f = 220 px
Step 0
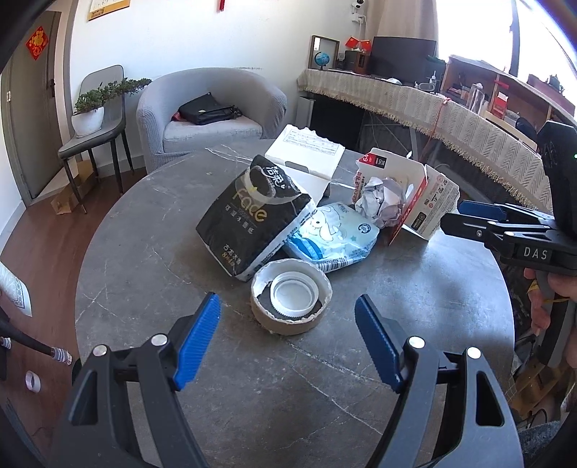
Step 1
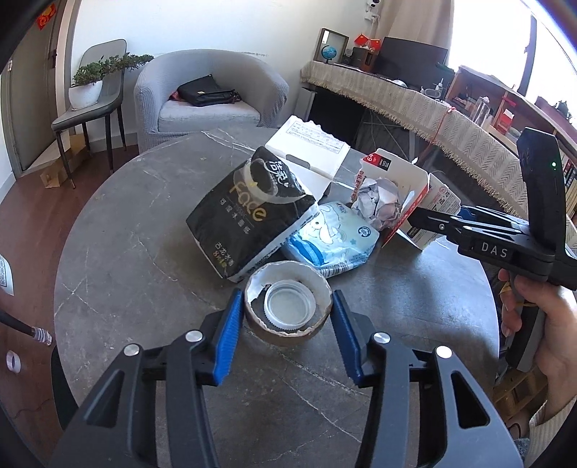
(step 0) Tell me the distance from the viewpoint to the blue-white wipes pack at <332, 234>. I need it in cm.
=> Around 17.9 cm.
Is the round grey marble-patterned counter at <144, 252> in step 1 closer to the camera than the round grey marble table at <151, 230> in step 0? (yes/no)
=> Yes.
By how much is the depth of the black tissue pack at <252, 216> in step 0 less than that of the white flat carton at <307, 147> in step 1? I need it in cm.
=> 6.4 cm.
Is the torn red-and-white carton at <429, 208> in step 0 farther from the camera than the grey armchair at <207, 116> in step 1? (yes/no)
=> No.
